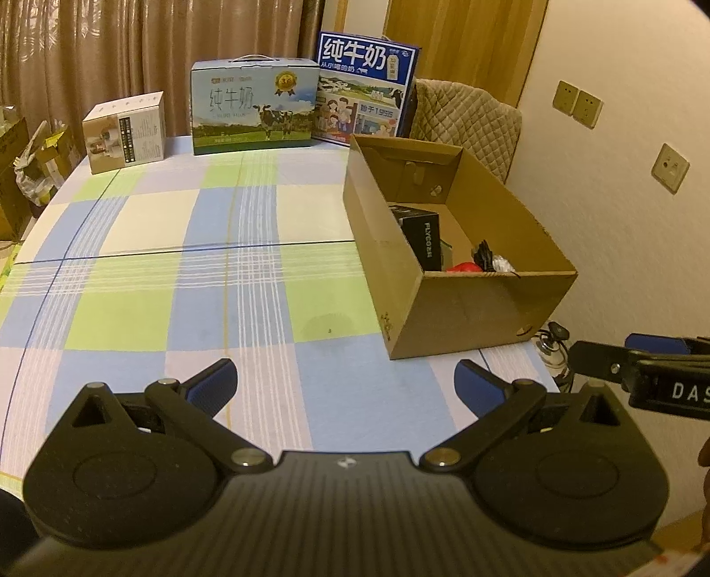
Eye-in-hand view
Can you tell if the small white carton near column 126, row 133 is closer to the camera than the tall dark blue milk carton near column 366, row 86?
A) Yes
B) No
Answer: A)
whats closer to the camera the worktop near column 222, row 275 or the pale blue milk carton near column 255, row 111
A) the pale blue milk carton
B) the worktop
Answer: B)
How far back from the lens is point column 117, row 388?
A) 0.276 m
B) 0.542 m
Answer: A)
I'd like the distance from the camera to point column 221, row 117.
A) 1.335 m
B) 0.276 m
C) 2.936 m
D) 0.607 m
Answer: D)
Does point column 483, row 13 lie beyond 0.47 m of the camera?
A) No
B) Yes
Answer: B)
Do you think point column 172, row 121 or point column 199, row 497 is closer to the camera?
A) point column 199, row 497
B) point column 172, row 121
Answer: A)
